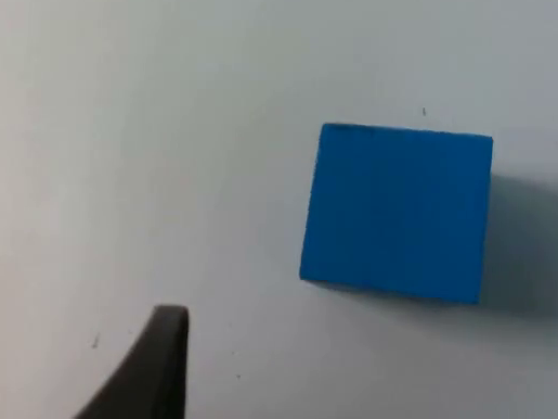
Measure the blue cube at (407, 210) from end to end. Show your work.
Actual size ~ 4.8 cm
Endpoints: (310, 198), (485, 220)
Size in pixels = sqrt((485 - 310)**2 + (220 - 198)**2) = 176 px
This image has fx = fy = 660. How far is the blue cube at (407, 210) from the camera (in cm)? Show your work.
Depth = focal length * actual size / size in pixels = 660 * 4.8 / 176 = 18.0 cm
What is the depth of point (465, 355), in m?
0.225
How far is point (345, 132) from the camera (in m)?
0.197
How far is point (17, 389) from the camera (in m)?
0.257
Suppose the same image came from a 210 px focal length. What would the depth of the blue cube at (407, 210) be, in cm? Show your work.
Depth = focal length * actual size / size in pixels = 210 * 4.8 / 176 = 5.7 cm
